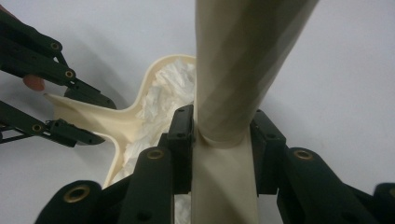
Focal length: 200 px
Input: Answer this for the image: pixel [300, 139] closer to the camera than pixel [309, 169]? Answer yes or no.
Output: No
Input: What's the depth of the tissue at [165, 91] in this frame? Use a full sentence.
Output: From the lens, the tissue at [165, 91] is about 17.5 centimetres away.
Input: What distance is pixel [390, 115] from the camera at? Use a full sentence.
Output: The depth of pixel [390, 115] is 19.0 centimetres.
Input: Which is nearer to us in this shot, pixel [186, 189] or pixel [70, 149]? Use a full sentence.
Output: Between pixel [186, 189] and pixel [70, 149], the lens is nearest to pixel [186, 189].
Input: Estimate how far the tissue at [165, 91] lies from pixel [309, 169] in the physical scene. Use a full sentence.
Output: The real-world distance between pixel [309, 169] and the tissue at [165, 91] is approximately 13.3 centimetres.
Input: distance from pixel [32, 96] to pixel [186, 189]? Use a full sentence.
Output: Pixel [32, 96] and pixel [186, 189] are 23.1 centimetres apart.
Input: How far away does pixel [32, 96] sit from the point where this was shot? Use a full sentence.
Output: As far as I can tell, pixel [32, 96] is 22.1 centimetres from the camera.
